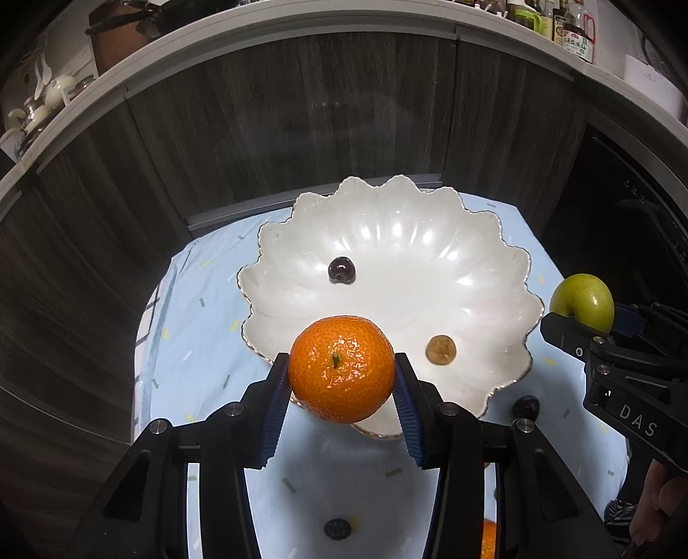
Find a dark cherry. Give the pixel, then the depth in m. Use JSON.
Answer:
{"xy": [341, 270], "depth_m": 0.283}

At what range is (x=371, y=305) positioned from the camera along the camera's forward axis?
27.8 cm

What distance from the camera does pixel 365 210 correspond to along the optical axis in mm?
313

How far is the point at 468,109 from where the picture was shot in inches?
15.27

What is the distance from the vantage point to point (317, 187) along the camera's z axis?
1.680ft

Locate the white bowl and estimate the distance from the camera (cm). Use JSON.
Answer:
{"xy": [489, 241], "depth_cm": 26.3}

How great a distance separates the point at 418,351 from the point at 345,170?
1.304ft

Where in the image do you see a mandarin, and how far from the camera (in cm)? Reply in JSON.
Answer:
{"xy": [341, 368], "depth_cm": 9.4}

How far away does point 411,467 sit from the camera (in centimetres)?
18.7

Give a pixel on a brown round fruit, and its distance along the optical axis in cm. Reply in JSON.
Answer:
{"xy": [440, 350], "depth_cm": 22.0}

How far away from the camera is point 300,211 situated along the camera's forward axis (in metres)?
0.29

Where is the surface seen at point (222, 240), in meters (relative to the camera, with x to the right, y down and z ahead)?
(-0.177, -0.079, 0.363)

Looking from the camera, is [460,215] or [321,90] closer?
[460,215]

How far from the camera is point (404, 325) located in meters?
0.26

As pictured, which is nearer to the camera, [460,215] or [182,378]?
[182,378]

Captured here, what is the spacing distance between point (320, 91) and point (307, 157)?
13.6cm

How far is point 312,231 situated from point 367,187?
0.09 m

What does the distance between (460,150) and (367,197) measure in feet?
1.11

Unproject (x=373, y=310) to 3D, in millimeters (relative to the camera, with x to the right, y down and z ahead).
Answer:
(34, 19, 274)

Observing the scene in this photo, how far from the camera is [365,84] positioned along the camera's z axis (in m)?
0.35

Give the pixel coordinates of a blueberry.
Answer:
[336,529]

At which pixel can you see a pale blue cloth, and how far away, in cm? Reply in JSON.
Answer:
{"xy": [193, 344], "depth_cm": 26.6}

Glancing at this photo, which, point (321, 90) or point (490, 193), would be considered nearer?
point (321, 90)
